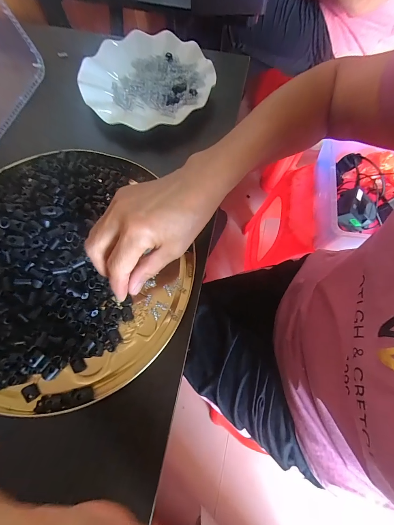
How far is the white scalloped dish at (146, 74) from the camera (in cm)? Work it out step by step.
Endpoints: (77, 80), (216, 80)
Physical size ≈ 20.8 cm
Size in pixels = 216 - 77 = 139 px
Focal length ≈ 260 px
Distance = focal length · physical size / size in pixels = 260 · 20.8 / 139 = 38.9 cm
